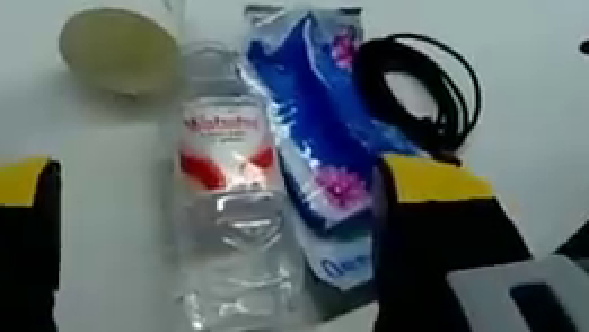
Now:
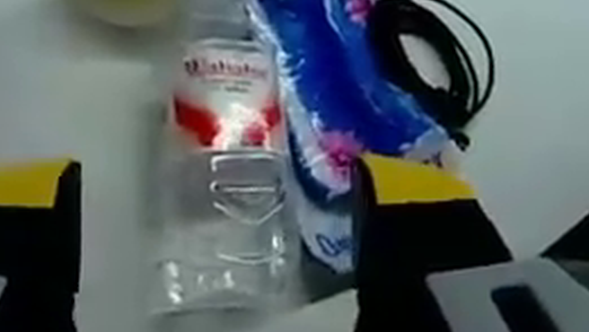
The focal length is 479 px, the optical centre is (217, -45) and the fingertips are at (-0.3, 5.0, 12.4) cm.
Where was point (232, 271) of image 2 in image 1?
[244, 298]
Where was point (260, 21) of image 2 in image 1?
[250, 77]
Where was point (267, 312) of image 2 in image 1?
out of view
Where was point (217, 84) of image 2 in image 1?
[214, 137]
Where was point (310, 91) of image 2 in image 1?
[303, 134]
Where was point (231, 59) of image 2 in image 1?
[225, 114]
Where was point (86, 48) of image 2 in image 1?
[97, 116]
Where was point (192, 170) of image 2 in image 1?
[200, 211]
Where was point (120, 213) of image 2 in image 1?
[140, 256]
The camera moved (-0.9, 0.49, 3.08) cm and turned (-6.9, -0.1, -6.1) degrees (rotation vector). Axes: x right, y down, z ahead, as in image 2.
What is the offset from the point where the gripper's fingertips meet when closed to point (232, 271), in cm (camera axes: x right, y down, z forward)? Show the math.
Same point in image 1: (244, 298)
Lens distortion: too large to triangulate
Estimated depth: about 17.9 cm
Right of the camera: about 0.7 cm
Down from the camera: about 14.0 cm
From the fingertips = (right, down, depth) - fingertips = (0.7, 14.0, 17.9) - (-0.3, 5.0, 12.4) = (1.0, 9.0, 5.5) cm
If I closed now, would that point be between the fingertips? no
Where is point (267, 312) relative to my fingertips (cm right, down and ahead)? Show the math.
Same point in image 1: out of view, so can't triangulate
Estimated depth: about 17.6 cm
Right of the camera: about 2.3 cm
Down from the camera: about 16.6 cm
From the fingertips = (right, down, depth) - fingertips = (2.3, 16.6, 17.6) - (-0.3, 5.0, 12.4) = (2.6, 11.6, 5.2) cm
If I closed now, would that point be between the fingertips? no
